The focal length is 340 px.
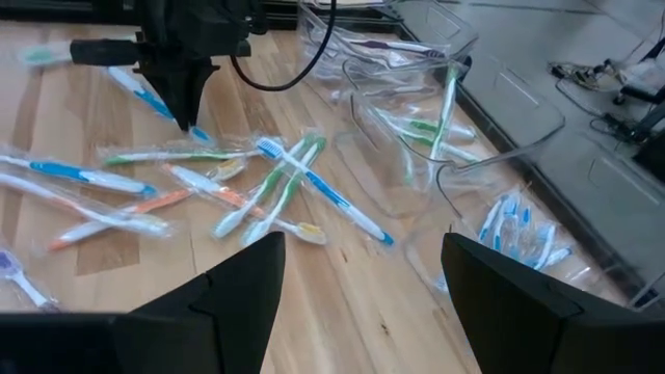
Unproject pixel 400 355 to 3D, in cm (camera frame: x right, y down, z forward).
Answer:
(5.9, 14.4, 29.0)

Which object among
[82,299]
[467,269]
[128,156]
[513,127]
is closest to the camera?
[467,269]

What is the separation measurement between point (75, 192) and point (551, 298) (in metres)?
0.382

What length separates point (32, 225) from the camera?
0.949 feet

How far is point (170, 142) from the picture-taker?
382 mm

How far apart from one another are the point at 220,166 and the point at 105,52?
145 millimetres

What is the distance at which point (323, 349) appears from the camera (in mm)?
280

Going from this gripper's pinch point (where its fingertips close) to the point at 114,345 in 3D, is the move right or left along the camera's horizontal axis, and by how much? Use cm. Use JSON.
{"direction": "left", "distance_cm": 3.4}

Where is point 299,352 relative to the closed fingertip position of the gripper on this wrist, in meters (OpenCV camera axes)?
(-0.037, 0.115, 0.165)

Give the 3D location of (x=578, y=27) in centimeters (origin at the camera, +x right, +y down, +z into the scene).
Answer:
(279.5, -182.9, 379.8)

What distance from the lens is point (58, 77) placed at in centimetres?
40.7

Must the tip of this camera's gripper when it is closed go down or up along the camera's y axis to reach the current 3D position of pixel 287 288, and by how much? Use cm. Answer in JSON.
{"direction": "down", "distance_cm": 7.2}

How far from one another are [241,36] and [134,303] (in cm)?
25.9

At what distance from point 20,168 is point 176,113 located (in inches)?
5.92

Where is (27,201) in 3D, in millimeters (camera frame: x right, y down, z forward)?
(-275, 11, 302)

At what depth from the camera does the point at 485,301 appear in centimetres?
8.1

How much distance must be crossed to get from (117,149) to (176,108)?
7.5cm

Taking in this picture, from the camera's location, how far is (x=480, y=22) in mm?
3335

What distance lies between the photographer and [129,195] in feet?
1.076

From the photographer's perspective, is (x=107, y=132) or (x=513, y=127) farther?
(x=513, y=127)

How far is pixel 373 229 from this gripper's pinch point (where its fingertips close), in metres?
0.254

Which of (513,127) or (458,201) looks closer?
(458,201)

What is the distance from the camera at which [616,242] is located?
40.3cm

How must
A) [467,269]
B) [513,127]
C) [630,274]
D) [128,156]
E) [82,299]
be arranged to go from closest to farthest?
[467,269] → [82,299] → [128,156] → [630,274] → [513,127]

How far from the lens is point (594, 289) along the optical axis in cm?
38.3

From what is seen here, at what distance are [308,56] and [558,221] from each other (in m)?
0.420

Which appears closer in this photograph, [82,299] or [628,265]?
[82,299]
